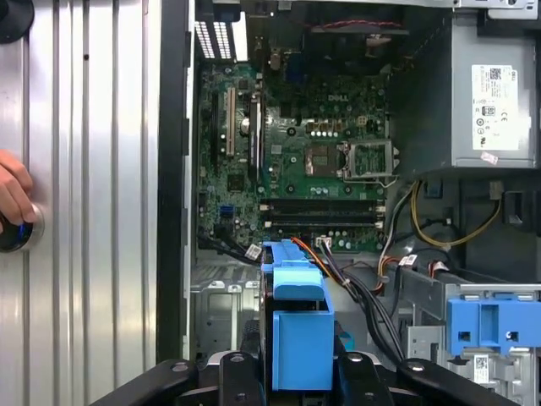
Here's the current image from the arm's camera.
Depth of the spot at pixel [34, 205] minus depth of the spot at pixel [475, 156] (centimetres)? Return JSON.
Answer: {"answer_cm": 14.0}
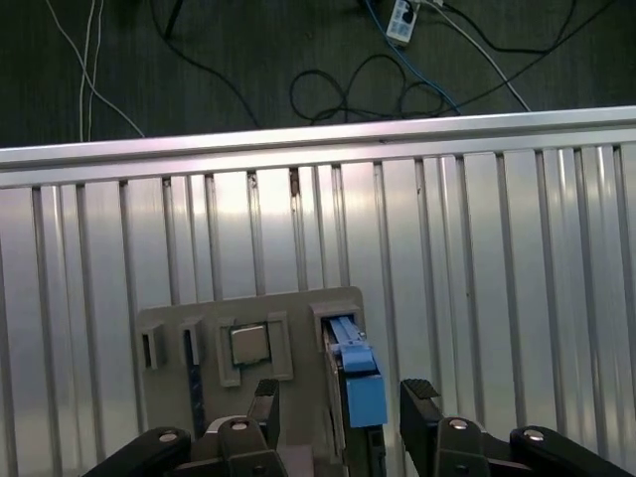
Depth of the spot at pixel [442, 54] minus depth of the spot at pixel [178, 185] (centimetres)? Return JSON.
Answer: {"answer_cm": 87.0}
